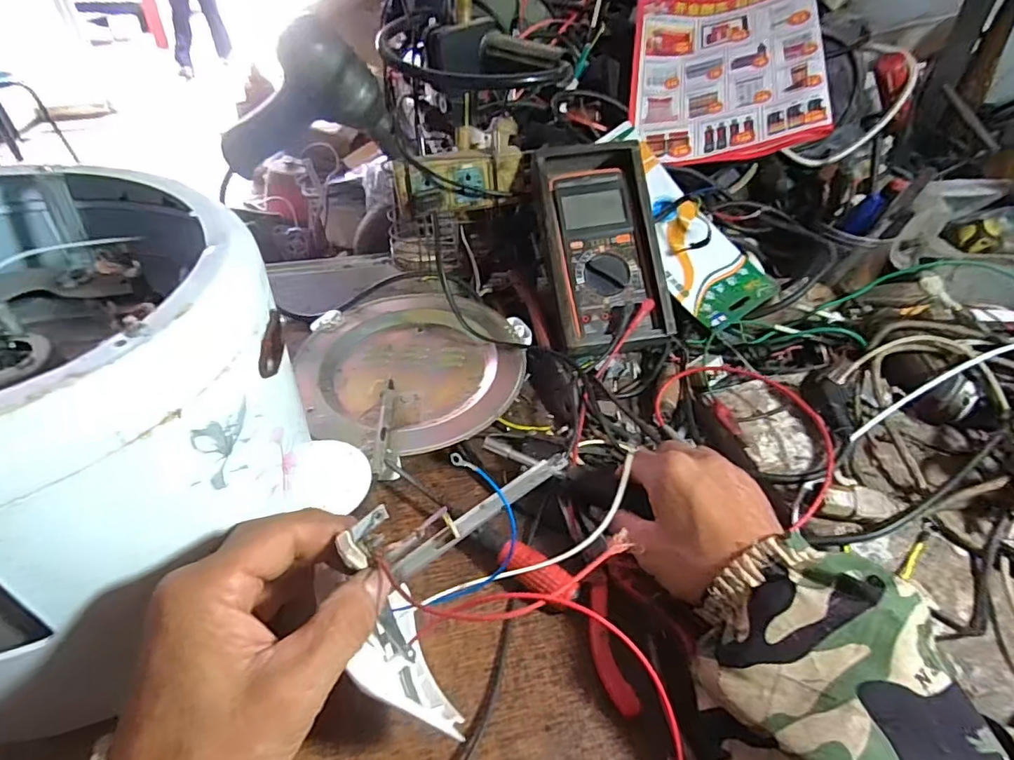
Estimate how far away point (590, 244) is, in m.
0.502
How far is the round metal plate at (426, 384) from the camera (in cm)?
49.3
